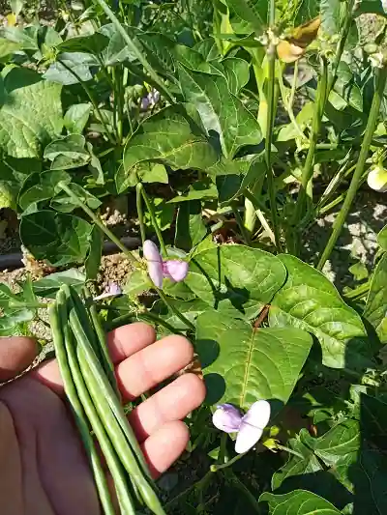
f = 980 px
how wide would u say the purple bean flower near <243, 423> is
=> 3.3 cm.
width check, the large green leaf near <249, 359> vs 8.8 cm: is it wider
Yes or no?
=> No.
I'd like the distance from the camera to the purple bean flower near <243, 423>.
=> 61.1 cm.
